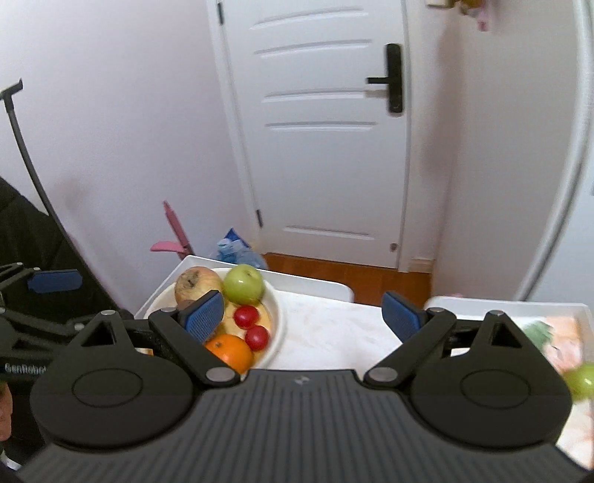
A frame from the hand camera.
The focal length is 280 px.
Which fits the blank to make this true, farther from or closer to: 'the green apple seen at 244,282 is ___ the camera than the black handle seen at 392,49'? closer to
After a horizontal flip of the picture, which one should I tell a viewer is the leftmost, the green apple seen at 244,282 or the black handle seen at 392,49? the black handle
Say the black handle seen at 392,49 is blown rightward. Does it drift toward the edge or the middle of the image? the edge
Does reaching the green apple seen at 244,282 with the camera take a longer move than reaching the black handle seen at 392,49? no
